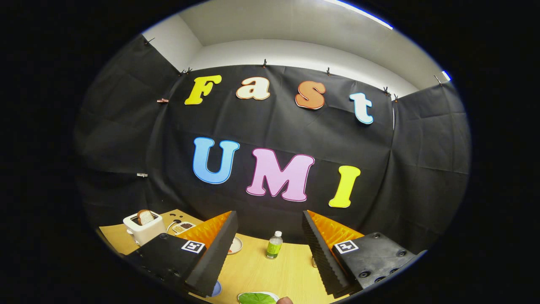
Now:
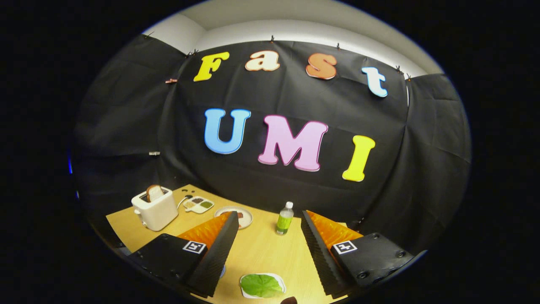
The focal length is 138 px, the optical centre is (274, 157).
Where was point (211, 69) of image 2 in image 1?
[203, 93]
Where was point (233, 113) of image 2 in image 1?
[222, 144]
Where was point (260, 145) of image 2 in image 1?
[248, 177]
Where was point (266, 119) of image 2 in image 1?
[255, 152]
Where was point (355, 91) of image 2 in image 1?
[342, 120]
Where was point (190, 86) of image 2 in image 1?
[181, 109]
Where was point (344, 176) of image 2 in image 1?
[331, 204]
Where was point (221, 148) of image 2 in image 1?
[210, 178]
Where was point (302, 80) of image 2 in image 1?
[291, 110]
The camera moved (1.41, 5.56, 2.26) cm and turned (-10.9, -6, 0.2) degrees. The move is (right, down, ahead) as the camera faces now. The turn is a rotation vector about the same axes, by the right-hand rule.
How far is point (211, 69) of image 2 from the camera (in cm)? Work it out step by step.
In image 1: (203, 93)
Lens distortion: too large to triangulate
Depth ≈ 80.1 cm
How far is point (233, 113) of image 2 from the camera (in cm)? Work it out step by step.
In image 1: (222, 144)
Lens distortion: too large to triangulate
Depth ≈ 80.0 cm
